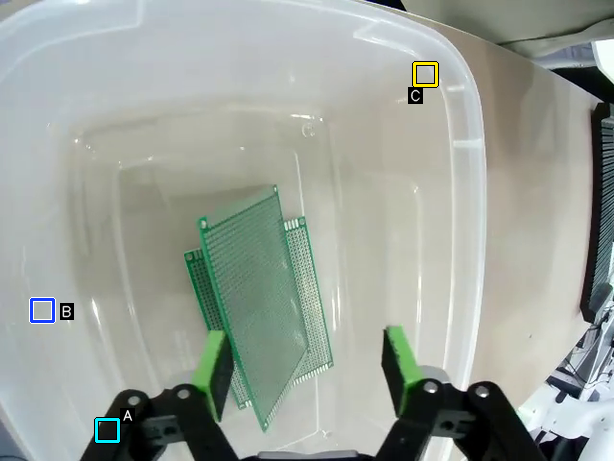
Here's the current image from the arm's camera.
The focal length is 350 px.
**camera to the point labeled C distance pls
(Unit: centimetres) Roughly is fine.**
14

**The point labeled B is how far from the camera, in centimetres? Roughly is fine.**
15

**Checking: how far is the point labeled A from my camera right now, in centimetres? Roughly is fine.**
8

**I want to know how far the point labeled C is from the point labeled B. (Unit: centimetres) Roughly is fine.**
24

